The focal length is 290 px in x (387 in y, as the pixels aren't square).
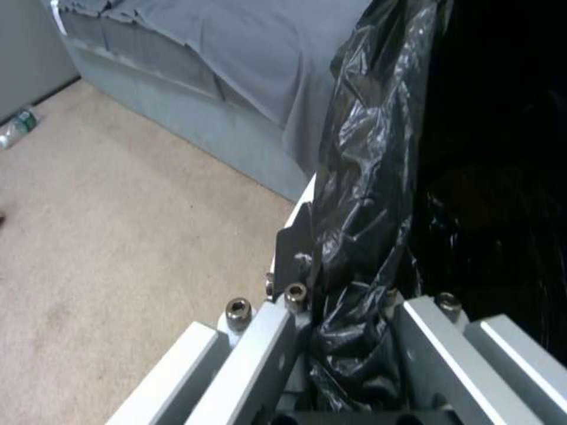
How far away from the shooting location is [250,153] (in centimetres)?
67.4

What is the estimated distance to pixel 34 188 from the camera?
91.3 cm

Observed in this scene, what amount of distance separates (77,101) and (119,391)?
1.138 m

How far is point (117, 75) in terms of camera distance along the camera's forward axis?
102.0cm

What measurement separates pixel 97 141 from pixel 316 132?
2.874ft

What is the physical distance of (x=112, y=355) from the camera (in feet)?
1.764

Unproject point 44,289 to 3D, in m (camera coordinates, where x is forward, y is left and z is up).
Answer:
(0.664, 0.556, -0.126)

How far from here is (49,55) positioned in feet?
4.219

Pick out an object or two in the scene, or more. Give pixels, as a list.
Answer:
- bin (378, 177)

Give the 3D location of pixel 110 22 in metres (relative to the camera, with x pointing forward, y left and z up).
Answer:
(0.782, 0.474, 0.400)

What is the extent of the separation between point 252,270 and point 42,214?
2.256 ft

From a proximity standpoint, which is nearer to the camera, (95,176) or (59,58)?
(95,176)

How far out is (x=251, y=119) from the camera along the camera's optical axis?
60.1cm

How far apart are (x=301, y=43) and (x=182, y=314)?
0.429 metres

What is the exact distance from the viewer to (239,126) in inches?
25.38

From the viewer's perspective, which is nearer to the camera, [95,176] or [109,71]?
[95,176]

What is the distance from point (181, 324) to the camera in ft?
1.793

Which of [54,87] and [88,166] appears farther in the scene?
[54,87]
